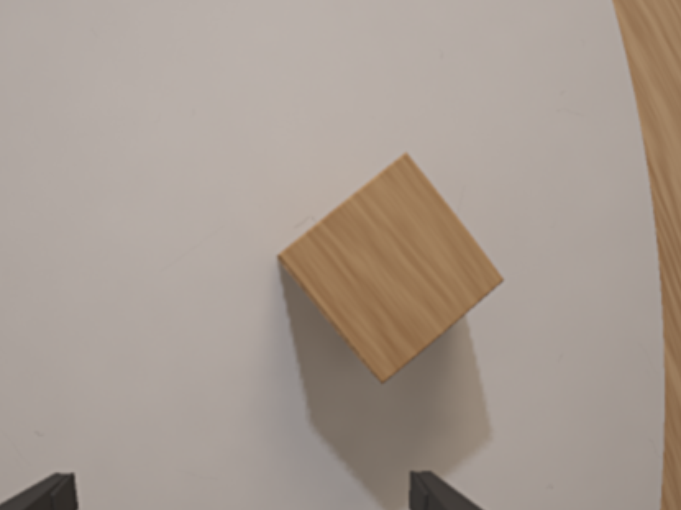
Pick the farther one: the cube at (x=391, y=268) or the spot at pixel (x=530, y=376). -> The spot at pixel (x=530, y=376).
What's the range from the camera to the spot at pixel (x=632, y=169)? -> Around 7 inches.
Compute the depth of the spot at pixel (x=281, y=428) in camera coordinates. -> Around 6 inches.
